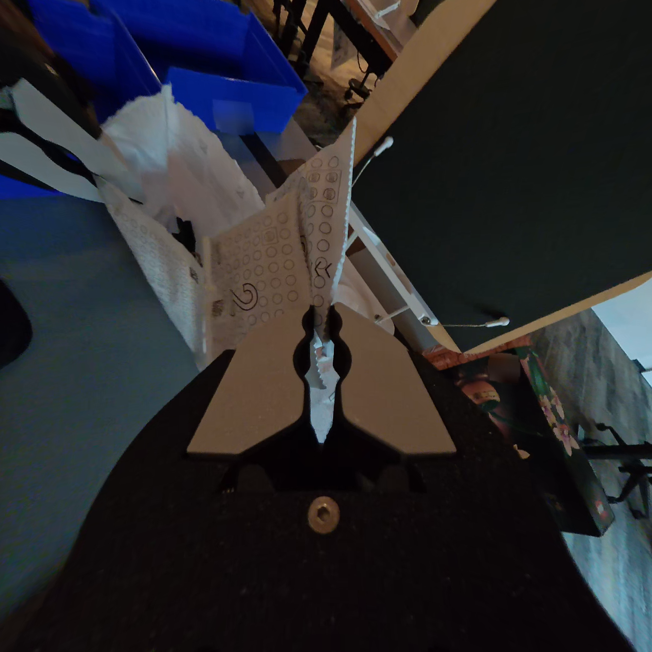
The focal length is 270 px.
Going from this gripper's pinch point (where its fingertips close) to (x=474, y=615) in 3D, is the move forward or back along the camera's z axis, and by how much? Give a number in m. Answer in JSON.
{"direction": "back", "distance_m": 0.104}

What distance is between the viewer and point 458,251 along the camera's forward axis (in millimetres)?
329

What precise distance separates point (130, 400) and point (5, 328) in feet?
0.421

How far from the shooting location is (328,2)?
5.025ft

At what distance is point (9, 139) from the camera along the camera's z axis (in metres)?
0.182

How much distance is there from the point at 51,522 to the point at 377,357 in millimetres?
338

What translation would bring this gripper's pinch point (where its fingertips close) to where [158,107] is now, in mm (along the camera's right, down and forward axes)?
(-140, -174, 88)

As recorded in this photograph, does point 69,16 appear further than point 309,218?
Yes

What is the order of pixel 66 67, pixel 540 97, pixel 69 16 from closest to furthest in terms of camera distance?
1. pixel 66 67
2. pixel 540 97
3. pixel 69 16

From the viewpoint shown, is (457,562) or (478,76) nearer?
(457,562)

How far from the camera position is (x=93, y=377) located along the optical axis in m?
0.292

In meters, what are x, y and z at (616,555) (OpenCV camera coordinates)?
(1.891, 1.497, 1.783)

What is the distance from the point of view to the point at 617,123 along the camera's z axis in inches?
9.31

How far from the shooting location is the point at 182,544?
4.5 centimetres

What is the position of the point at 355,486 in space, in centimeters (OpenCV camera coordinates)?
(3.8, 20.9, 35.6)

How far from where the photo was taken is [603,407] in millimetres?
2600

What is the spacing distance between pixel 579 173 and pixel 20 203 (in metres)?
0.598

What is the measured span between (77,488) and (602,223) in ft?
1.821

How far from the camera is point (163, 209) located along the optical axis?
0.854 feet

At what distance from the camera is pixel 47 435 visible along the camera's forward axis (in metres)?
0.258

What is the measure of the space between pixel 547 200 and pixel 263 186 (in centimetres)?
45.3

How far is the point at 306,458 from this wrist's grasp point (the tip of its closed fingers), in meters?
0.268

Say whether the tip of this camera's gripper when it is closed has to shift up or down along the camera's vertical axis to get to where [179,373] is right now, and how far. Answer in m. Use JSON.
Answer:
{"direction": "down", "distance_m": 0.069}

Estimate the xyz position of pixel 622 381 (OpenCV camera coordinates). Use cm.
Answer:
(340.8, 64.3, 314.7)

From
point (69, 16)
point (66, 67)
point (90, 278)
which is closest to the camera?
point (66, 67)

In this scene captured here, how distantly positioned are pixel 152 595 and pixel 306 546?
23mm

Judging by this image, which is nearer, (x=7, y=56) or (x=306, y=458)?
(x=7, y=56)
